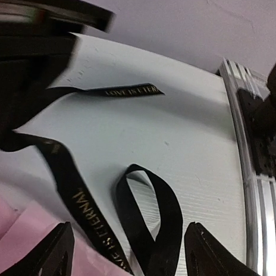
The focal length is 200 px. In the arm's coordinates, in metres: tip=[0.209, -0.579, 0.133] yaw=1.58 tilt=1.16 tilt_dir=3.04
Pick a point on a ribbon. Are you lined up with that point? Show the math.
Ribbon: pixel (148, 223)
Spot straight below the gripper: (105, 251)
Error right in the picture ≈ 0.048 m
Error up in the picture ≈ 0.034 m
Picture right, in the arm's axes = (cos(yaw), sin(yaw)) = (cos(1.58), sin(1.58)) = (-0.009, 1.000)
Picture up, in the arm's axes = (-sin(yaw), cos(yaw)) = (-1.000, -0.009)
Move = error right × picture right + error up × picture up = 0.048 × (-0.009, 1.000) + 0.034 × (-1.000, -0.009) = (-0.034, 0.048) m
New position = tip + move = (0.209, -0.579) + (-0.034, 0.048) = (0.175, -0.531) m
Length of the move = √((-0.034)² + 0.048²) = 0.059 m
Lined up (within 0.02 m)? 0.059 ≥ 0.02, so no
